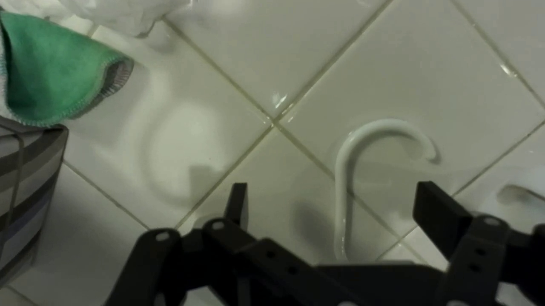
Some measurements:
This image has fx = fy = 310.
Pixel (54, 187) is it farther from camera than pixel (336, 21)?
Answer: yes
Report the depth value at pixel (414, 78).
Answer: 17.4 centimetres
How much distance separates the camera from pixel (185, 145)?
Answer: 19.2 centimetres
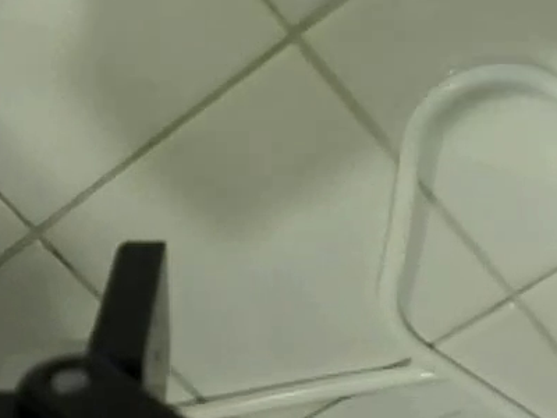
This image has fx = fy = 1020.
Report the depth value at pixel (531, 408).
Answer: 35.0 centimetres
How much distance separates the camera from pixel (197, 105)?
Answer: 30.8 centimetres
